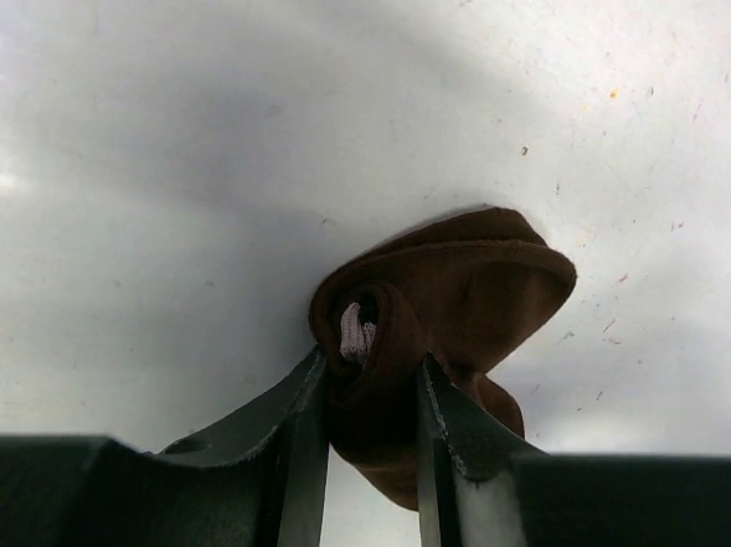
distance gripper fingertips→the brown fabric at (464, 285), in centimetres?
About 3.9 centimetres

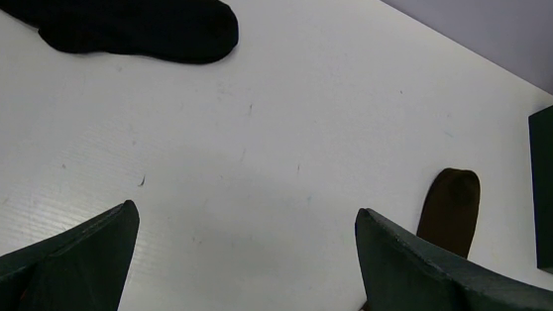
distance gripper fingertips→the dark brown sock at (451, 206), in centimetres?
About 41.2 centimetres

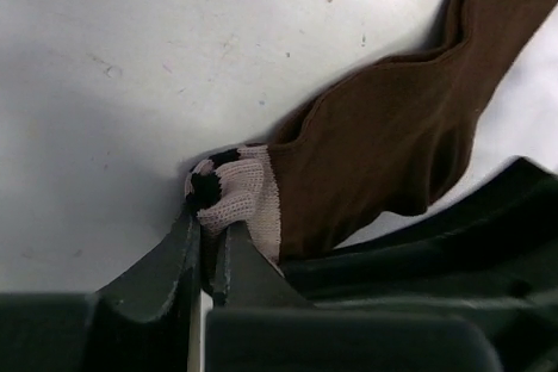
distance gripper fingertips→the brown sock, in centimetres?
About 7.5 centimetres

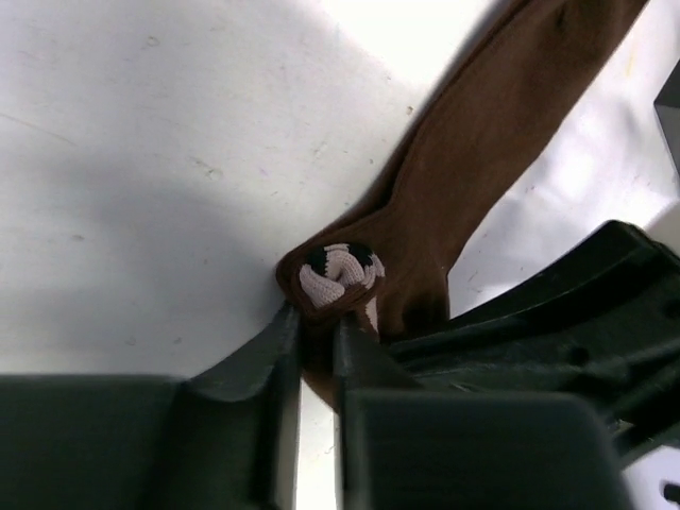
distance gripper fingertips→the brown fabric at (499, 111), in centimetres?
About 11.3 centimetres

